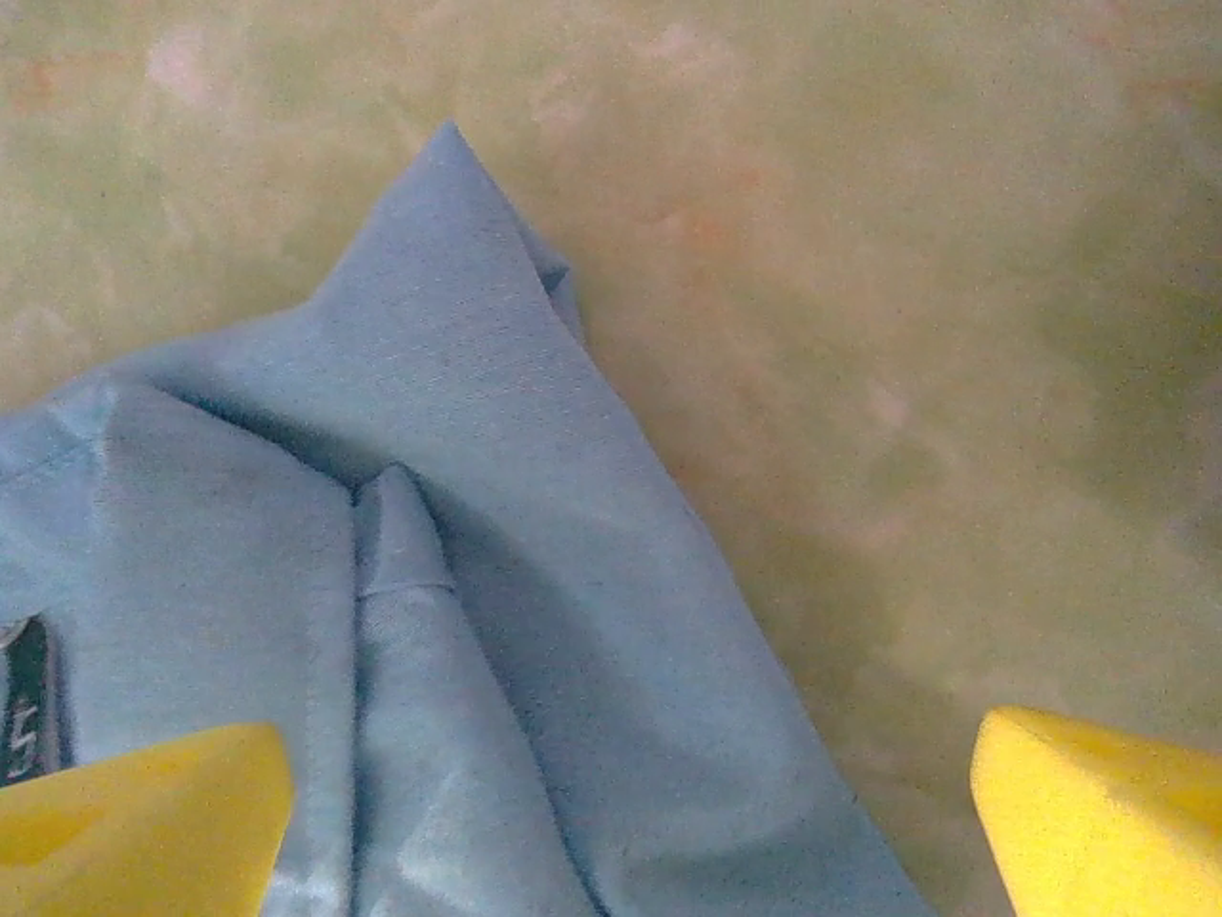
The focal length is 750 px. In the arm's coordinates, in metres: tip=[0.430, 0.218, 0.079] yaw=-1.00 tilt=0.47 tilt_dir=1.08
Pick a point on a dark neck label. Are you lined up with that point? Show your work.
Dark neck label: pixel (31, 736)
Where the gripper would land: (690, 647)
Error right in the picture ≈ -0.138 m
Error up in the picture ≈ -0.020 m
Picture right, in the arm's axes = (cos(yaw), sin(yaw)) = (cos(-1.00), sin(-1.00)) = (0.540, -0.841)
Picture up, in the arm's axes = (-sin(yaw), cos(yaw)) = (0.841, 0.540)
Move = error right × picture right + error up × picture up = -0.138 × (0.540, -0.841) + (-0.020) × (0.841, 0.540) = (-0.091, 0.105) m
New position = tip + move = (0.430, 0.218) + (-0.091, 0.105) = (0.339, 0.323) m
Length of the move = √((-0.091)² + 0.105²) = 0.139 m
Lined up (within 0.02 m)? 0.139 ≥ 0.02, so no
